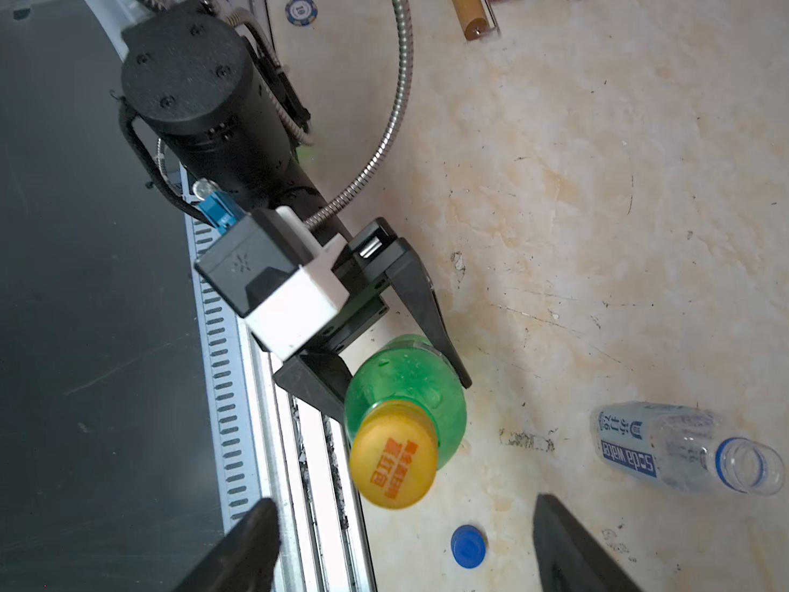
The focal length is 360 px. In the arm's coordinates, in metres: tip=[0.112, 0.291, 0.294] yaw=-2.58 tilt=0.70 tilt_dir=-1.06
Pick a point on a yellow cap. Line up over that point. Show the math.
Yellow cap: pixel (394, 461)
Spot straight below the gripper: (405, 488)
Error right in the image: about -0.004 m
Error up in the image: about 0.010 m
Image right, in the arm's axes = (cos(yaw), sin(yaw)) = (cos(-2.58), sin(-2.58)) = (-0.846, -0.533)
Image up, in the arm's axes = (-sin(yaw), cos(yaw)) = (0.533, -0.846)
Move = error right * image right + error up * image up = -0.004 * (-0.846, -0.533) + 0.010 * (0.533, -0.846) = (0.009, -0.006) m
New position = tip + move = (0.112, 0.291) + (0.009, -0.006) = (0.121, 0.285) m
Length of the move = sqrt(0.009^2 + (-0.006)^2) = 0.011 m
Lined up before moving (within 0.02 m)? 0.011 < 0.02, so yes
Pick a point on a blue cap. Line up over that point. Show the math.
Blue cap: pixel (467, 547)
Spot straight below the gripper: (405, 488)
Error right in the image: about 0.066 m
Error up in the image: about -0.090 m
Image right, in the arm's axes = (cos(yaw), sin(yaw)) = (cos(-2.58), sin(-2.58)) = (-0.846, -0.533)
Image up, in the arm's axes = (-sin(yaw), cos(yaw)) = (0.533, -0.846)
Move = error right * image right + error up * image up = 0.066 * (-0.846, -0.533) + (-0.090) * (0.533, -0.846) = (-0.104, 0.041) m
New position = tip + move = (0.112, 0.291) + (-0.104, 0.041) = (0.008, 0.332) m
Length of the move = sqrt((-0.104)^2 + 0.041^2) = 0.112 m
Lined up before moving (within 0.02 m)? 0.112 >= 0.02, so no
